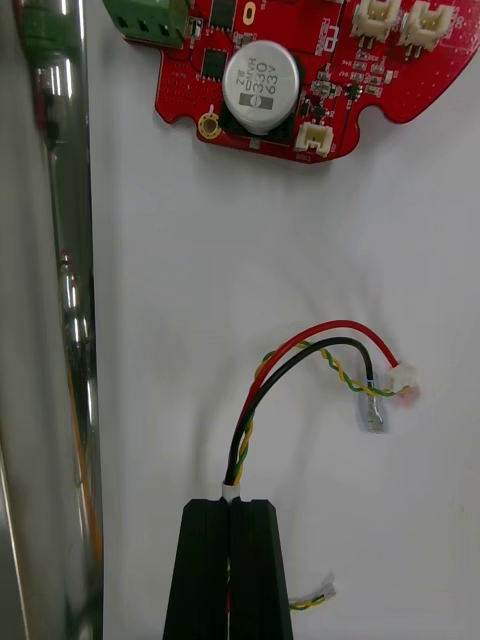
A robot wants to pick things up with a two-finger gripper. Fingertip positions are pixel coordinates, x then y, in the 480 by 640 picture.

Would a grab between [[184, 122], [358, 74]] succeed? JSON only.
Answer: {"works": true}

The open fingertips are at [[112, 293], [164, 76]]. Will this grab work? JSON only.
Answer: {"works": false, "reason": "misses"}

